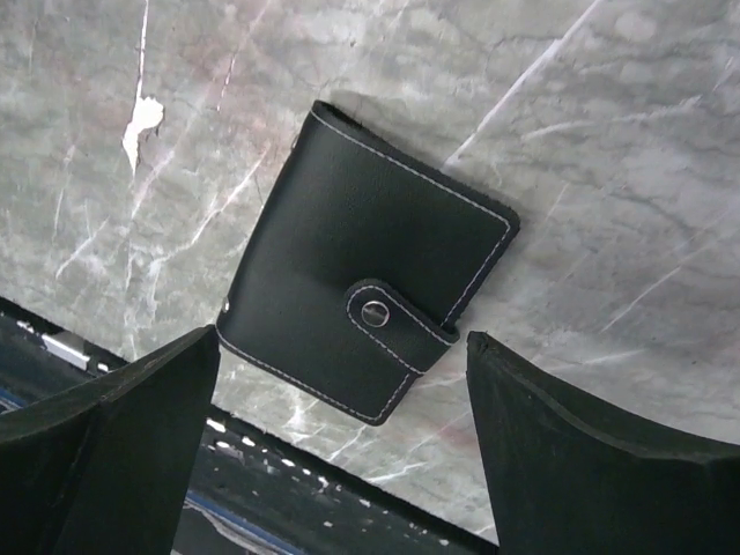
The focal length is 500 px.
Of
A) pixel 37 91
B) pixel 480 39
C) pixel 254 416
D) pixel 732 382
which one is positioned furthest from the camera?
pixel 254 416

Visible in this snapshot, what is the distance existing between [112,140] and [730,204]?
0.219 metres

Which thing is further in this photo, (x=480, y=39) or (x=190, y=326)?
(x=190, y=326)

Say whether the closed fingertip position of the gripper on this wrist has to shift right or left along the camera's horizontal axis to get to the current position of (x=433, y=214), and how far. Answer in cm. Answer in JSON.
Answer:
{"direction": "right", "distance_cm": 2.9}

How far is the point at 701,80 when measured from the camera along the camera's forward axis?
13.7 centimetres

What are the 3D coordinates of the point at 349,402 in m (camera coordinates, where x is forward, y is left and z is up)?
(0.202, 0.008, -0.050)

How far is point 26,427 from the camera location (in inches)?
2.86

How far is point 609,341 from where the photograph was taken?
0.174 m

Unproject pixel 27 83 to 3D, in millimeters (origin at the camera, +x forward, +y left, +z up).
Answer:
(201, 142, 80)

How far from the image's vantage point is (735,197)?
5.73 inches

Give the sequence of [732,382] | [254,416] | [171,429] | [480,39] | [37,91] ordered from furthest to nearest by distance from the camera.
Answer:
[254,416] > [37,91] > [732,382] > [480,39] > [171,429]

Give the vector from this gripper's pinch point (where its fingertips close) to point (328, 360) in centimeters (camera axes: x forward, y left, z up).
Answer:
(4.6, 0.7, -1.4)

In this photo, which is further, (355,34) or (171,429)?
(355,34)

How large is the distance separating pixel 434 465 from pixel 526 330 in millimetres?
79

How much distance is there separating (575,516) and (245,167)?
0.157m

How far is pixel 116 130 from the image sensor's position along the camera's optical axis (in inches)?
7.78

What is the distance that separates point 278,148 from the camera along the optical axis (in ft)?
0.593

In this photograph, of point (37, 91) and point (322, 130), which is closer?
point (322, 130)

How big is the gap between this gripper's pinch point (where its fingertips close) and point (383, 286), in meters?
0.031

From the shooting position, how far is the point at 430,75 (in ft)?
0.511

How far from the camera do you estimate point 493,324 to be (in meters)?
0.185

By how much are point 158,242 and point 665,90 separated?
19.2cm

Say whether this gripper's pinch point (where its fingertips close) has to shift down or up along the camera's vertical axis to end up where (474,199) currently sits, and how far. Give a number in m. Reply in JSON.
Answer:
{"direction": "up", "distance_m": 0.042}

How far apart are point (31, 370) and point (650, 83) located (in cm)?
32.2

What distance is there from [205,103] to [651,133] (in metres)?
0.148

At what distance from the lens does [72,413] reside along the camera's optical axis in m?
0.080

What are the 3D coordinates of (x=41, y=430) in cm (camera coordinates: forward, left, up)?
(7.0, 4.7, -2.2)
